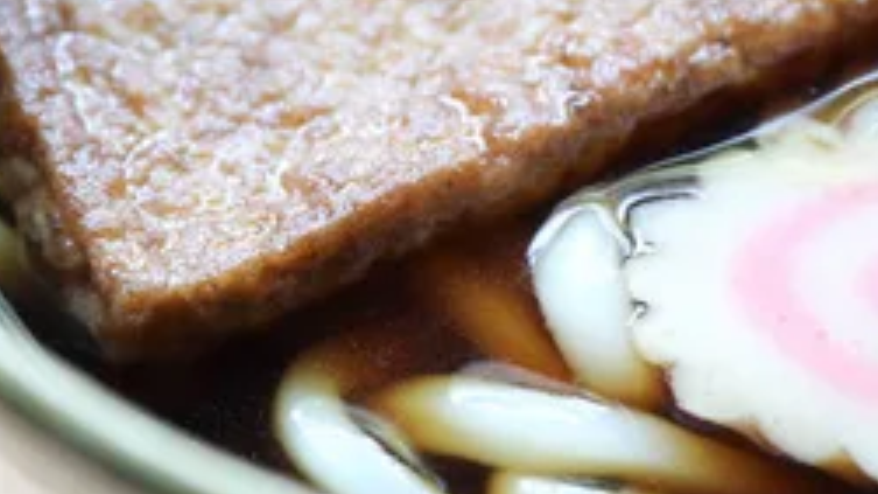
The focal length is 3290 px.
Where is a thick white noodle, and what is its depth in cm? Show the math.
Location: (585, 443)
Edges: (379, 397), (816, 492)
Size in the image = sqrt((816 - 379)^2 + (492 - 397)^2) = 447 px
True size: about 3.3 cm
Depth = focal length * true size / size in the image = 3290 * 3.3 / 447 = 24.3 cm
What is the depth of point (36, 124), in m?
0.248
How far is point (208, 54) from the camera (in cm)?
25.2
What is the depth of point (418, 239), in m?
0.250
